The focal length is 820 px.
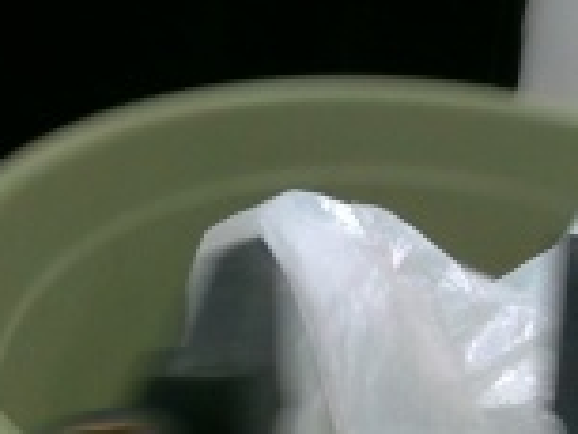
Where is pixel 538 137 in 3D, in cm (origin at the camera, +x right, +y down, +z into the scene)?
(8.3, -2.6, 26.9)

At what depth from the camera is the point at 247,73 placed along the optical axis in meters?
1.66

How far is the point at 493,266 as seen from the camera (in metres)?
0.28

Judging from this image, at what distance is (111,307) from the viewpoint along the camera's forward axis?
0.825 feet

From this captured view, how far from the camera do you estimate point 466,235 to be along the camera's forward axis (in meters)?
0.29

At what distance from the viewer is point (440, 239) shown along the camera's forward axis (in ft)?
0.95

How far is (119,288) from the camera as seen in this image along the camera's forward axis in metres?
0.25

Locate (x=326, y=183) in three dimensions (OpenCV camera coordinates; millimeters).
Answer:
(14, -12, 288)

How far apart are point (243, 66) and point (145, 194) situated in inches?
55.84

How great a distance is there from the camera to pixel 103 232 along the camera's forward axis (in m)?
0.25

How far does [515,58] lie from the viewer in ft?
6.17

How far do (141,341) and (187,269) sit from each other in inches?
1.09

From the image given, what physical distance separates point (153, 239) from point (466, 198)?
108 mm

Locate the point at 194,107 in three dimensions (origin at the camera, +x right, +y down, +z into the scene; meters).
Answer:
(-0.029, -0.034, 0.264)

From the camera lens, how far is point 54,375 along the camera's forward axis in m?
0.23
